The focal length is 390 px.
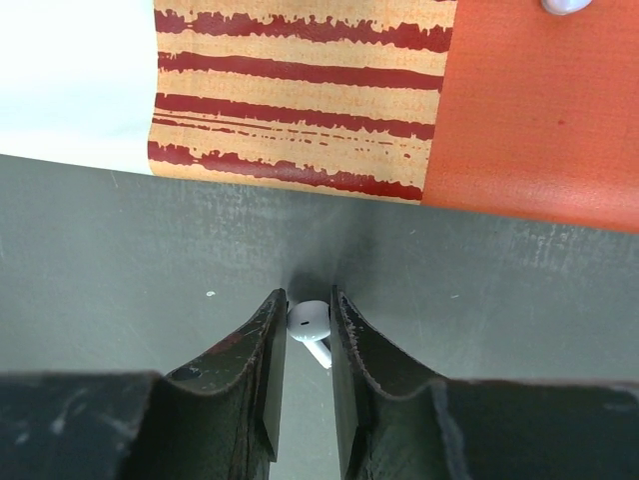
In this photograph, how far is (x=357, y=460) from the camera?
2.69 inches

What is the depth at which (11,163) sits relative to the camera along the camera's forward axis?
0.163 meters

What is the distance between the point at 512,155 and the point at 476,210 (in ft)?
0.059

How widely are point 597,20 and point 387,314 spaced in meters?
0.107

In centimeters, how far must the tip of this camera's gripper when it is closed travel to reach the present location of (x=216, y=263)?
4.1

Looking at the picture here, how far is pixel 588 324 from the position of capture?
0.133 metres

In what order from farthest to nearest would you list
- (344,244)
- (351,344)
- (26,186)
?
(26,186), (344,244), (351,344)

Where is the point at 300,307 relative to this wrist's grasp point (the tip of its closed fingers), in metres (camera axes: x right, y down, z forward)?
(-0.004, 0.004, 0.001)

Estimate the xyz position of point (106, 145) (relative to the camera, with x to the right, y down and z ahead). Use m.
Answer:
(-0.077, -0.035, 0.140)

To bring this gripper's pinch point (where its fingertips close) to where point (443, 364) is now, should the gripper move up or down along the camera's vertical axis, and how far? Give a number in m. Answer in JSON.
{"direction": "down", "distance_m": 0.027}

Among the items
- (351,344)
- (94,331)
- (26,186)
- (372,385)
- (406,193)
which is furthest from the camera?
(94,331)

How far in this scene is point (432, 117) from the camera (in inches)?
4.33

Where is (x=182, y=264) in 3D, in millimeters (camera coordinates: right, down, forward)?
(-57, 9, 163)

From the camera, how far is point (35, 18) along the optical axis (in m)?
0.133

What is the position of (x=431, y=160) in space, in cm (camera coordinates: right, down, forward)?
(3.2, -2.3, 11.1)

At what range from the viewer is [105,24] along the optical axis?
0.418ft

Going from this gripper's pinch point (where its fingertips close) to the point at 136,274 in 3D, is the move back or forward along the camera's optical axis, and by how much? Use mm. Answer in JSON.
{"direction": "forward", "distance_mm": 22}

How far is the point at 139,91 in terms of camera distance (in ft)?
0.433

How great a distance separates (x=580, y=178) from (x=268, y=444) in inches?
4.08

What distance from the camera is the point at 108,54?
0.131 metres

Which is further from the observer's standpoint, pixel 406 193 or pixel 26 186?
pixel 26 186

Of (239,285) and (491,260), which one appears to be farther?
(239,285)

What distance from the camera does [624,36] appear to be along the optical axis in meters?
0.096

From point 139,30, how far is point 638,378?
0.207 meters

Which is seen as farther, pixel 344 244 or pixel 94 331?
pixel 94 331

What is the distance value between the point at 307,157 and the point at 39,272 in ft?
0.494

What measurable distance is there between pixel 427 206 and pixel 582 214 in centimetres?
4.3
